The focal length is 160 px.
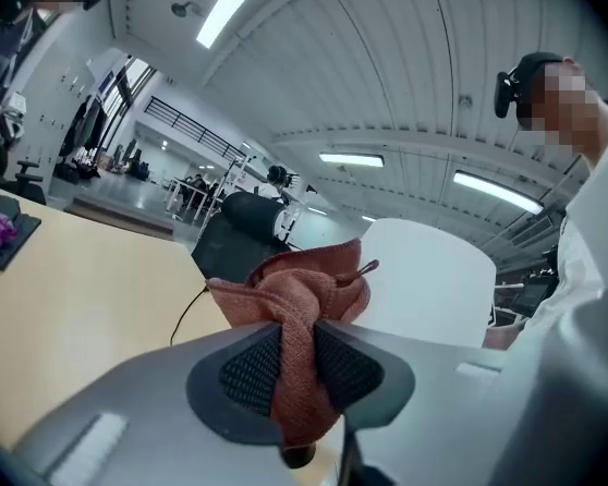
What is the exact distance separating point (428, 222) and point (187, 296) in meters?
5.204

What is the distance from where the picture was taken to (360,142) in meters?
2.191

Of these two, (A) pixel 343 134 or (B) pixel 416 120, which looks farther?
(A) pixel 343 134

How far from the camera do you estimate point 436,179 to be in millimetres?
2285

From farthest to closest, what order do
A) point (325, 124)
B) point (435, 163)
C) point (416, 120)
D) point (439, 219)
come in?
point (439, 219)
point (325, 124)
point (435, 163)
point (416, 120)

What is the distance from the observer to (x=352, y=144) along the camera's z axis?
8.531 feet

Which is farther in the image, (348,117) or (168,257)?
(348,117)

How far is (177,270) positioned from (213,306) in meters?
0.231

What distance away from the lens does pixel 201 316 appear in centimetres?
39.1

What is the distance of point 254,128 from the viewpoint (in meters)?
3.054

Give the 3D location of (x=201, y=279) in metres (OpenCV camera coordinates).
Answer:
(-0.397, 0.144, 0.564)

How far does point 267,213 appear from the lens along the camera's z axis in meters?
0.615

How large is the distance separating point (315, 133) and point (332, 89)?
1.067m

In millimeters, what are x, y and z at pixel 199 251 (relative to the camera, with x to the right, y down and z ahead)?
(-490, 40, 694)

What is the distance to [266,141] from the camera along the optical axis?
3.361 meters

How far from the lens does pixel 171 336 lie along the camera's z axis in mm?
277

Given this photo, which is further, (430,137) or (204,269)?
(430,137)

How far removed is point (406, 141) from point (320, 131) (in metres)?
1.517

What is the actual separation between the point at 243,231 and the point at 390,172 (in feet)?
10.539

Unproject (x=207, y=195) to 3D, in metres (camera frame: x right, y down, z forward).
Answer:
(-2.358, -1.165, 3.573)

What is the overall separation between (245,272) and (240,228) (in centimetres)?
20.5

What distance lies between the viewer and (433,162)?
6.523 ft

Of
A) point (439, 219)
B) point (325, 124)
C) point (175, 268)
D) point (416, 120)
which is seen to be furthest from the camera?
point (439, 219)
